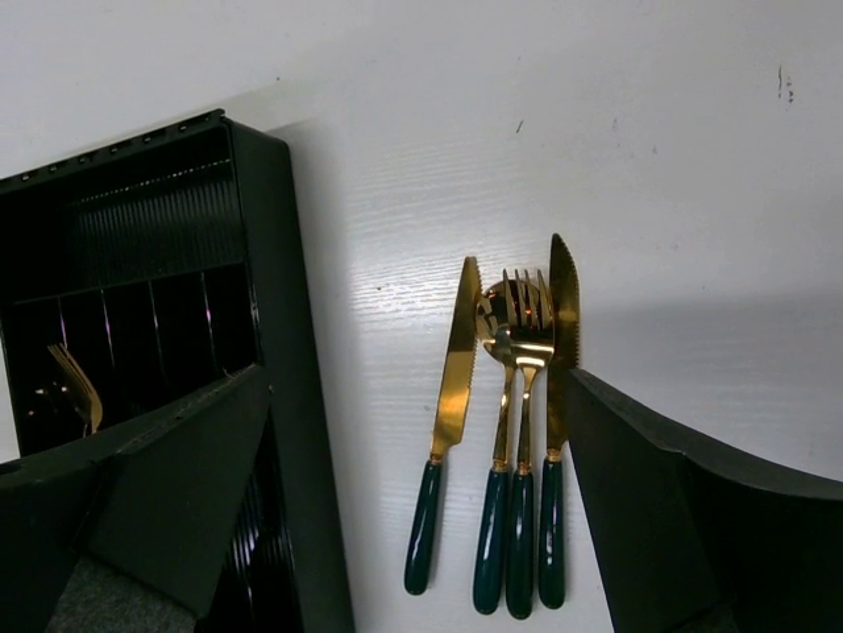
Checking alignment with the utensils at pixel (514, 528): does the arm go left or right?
Right.
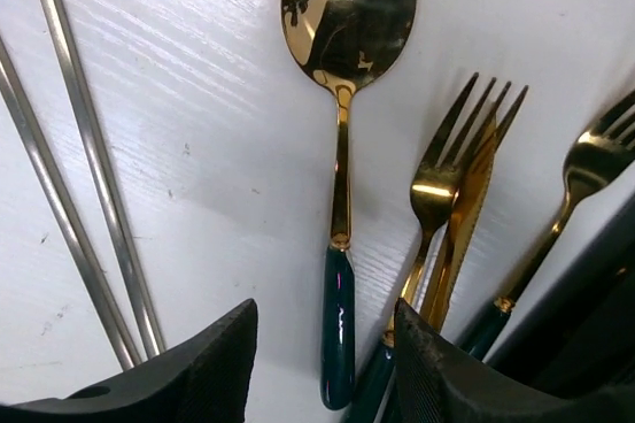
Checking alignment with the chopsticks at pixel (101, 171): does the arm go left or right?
Left.
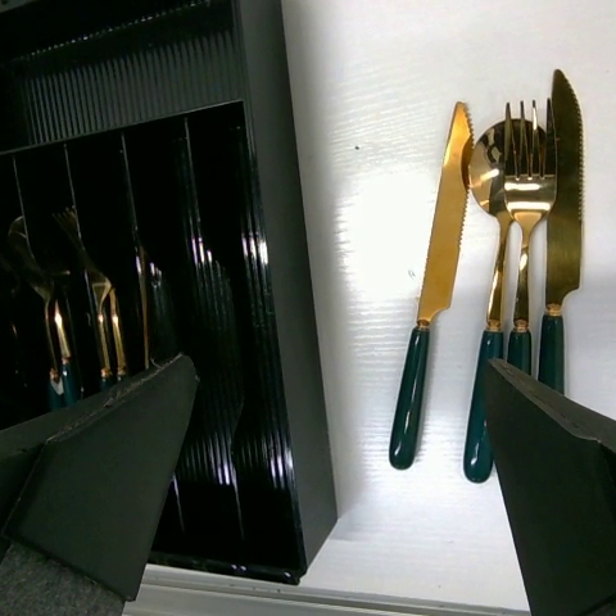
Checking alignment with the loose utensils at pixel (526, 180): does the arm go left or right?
Right.
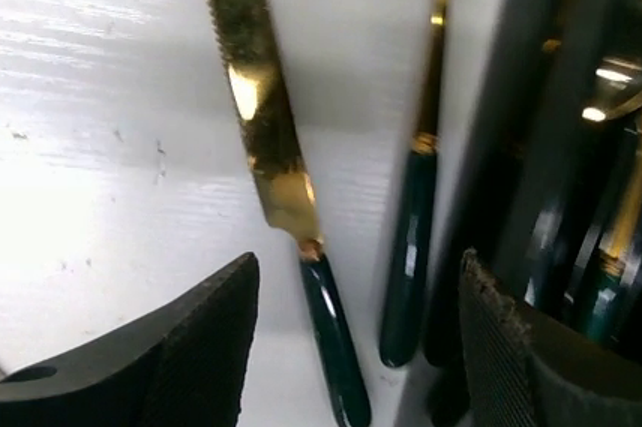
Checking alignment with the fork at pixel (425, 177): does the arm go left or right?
Right.
